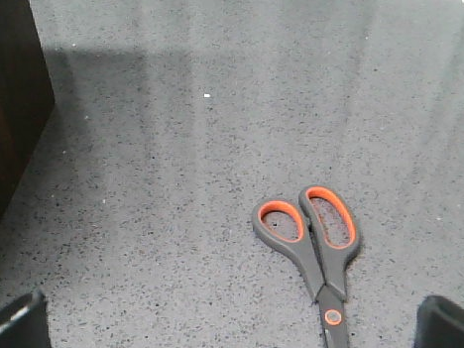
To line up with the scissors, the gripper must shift right.
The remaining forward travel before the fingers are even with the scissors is 20.5 cm.
